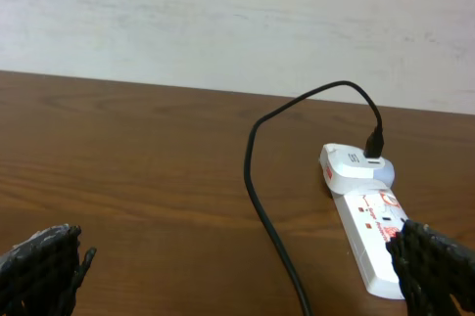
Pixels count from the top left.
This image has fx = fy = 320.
Work out how far left or right the white adapter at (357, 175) is from the claw. (Unit: cm) Roughly is fine. Spell it out.
thirteen centimetres to the right
What is the projected distance from the fingertips to the white adapter along the approach direction in cm? Roughly is fine. Spell it out.
twenty-one centimetres
